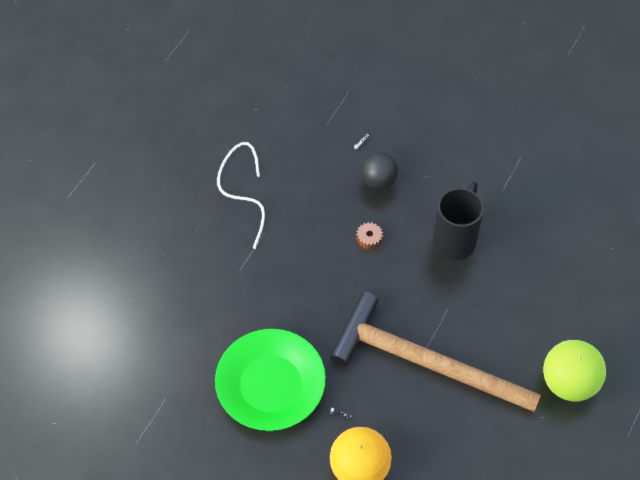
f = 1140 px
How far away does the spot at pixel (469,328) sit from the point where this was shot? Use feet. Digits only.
5.4
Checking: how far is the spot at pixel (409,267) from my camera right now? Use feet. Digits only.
5.5
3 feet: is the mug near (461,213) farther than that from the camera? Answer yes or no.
Yes
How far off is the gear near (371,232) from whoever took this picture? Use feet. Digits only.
5.6
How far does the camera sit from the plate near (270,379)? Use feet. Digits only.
5.2
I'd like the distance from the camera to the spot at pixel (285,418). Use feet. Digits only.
5.1
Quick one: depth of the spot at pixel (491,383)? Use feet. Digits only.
5.1
